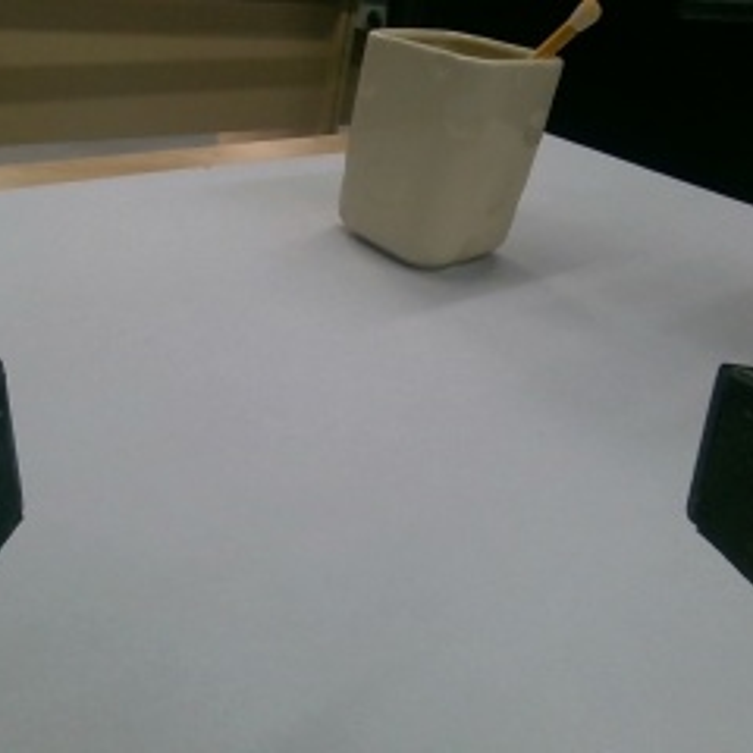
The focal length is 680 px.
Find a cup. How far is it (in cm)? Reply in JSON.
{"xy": [447, 145], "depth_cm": 33.1}
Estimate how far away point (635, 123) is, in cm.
99.6
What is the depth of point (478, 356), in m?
0.307
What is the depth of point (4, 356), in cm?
26.4
